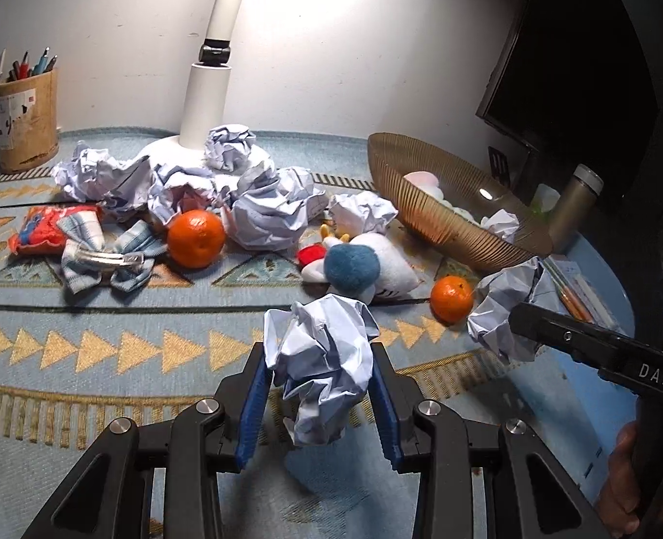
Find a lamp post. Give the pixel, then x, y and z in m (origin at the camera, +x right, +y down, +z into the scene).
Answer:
(212,86), at (-0.124, -0.196, 0.256)

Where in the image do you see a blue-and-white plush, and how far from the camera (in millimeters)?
(362,266), 196 millimeters

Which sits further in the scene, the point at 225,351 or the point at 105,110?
the point at 105,110

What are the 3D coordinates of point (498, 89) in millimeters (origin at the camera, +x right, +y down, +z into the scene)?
(245, -259, 322)

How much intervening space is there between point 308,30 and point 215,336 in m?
0.387

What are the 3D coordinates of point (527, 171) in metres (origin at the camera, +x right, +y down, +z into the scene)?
(0.355, -0.176, 0.432)

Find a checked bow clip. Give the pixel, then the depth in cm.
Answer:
(105,256), 14.9 cm

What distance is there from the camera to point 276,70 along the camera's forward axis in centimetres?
33.3

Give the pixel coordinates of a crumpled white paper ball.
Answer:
(326, 353)

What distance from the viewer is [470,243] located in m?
0.249

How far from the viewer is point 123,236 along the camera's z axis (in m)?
0.171

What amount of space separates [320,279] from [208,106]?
23.3 cm

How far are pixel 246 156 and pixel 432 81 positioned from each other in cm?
34.4

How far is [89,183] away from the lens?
0.609 feet

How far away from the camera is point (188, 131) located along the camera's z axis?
0.285 meters

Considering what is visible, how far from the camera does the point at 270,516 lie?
0.328 ft

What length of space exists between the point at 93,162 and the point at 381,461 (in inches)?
12.26

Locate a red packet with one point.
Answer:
(40, 234)

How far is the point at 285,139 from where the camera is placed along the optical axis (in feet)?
1.335

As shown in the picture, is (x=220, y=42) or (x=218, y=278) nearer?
(x=218, y=278)

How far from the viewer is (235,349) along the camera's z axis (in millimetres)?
163

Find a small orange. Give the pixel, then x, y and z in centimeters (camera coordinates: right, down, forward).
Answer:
(450, 298), at (9.7, 2.3, 22.7)

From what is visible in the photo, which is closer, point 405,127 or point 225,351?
point 225,351
